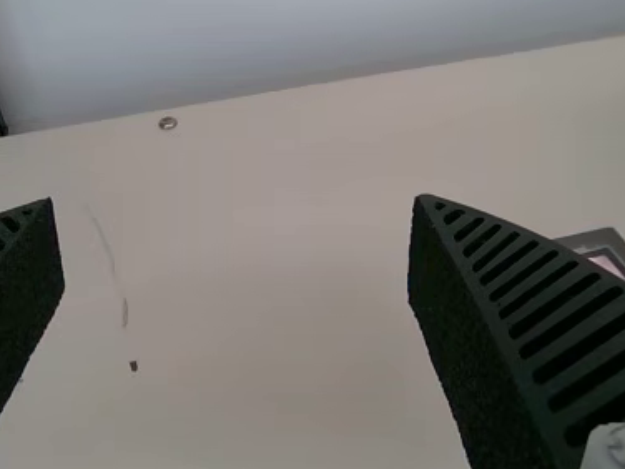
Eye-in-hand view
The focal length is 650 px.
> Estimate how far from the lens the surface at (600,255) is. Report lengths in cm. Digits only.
38.8
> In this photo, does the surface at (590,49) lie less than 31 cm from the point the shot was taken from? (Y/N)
N
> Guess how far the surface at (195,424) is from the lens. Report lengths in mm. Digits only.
309
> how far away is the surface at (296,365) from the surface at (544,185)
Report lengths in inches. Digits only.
8.2
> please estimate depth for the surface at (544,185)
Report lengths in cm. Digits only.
42.6
